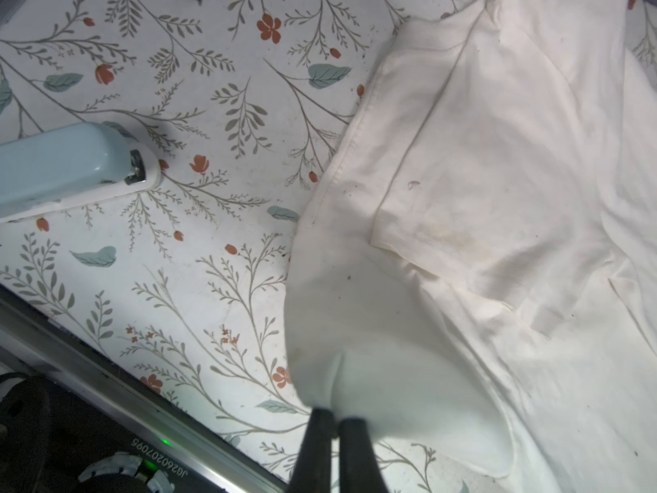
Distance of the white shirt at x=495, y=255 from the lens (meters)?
0.216 m
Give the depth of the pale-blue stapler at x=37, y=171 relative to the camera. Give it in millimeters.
146 mm
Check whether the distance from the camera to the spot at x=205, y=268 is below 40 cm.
yes
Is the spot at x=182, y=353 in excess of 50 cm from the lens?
no
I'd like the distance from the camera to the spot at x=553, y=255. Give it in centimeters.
22.0 cm
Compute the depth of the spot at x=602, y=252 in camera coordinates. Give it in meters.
0.226 m
